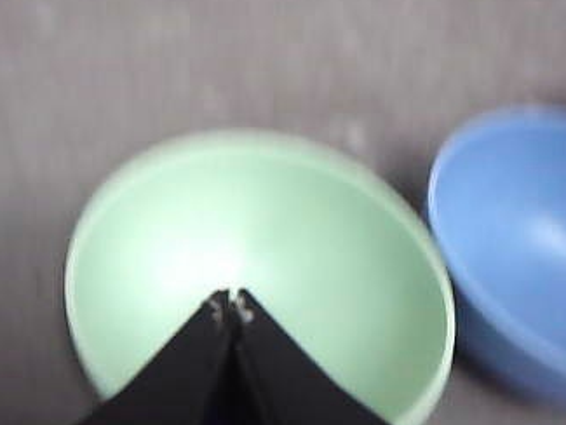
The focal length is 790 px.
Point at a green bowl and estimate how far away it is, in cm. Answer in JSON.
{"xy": [270, 215], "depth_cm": 37.0}
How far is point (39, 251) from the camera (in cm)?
38.5
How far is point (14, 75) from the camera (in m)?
0.463
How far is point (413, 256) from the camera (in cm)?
33.0
